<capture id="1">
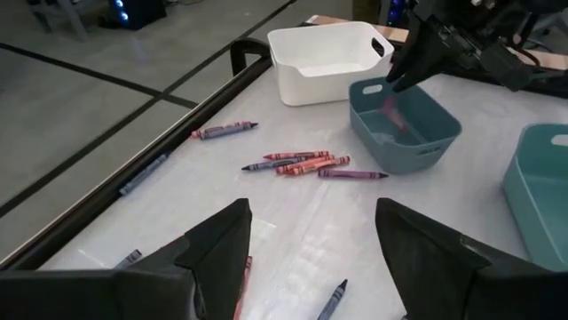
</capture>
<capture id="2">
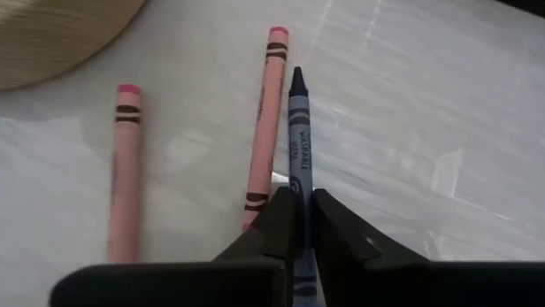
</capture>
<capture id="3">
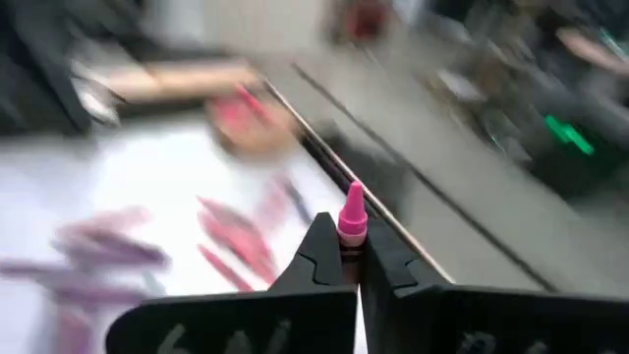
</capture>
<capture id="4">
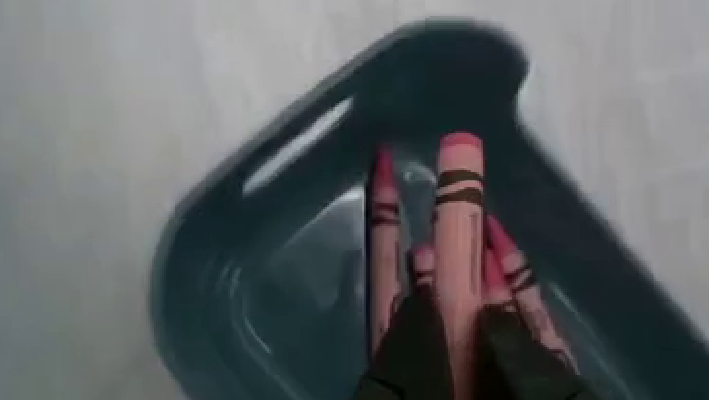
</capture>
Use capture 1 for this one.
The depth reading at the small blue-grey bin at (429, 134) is 16.3 inches.
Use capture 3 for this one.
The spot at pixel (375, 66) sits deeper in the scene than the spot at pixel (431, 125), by 28.1 inches.
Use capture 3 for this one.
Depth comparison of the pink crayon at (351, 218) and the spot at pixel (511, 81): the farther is the spot at pixel (511, 81).
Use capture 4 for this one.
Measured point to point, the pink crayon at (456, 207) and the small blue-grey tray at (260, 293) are 3.9 inches apart.
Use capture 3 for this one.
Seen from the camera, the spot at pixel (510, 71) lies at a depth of 96.7 inches.
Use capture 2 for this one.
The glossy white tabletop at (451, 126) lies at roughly 4.6 inches from the camera.
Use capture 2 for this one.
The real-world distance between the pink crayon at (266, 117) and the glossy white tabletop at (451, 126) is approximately 3.0 inches.
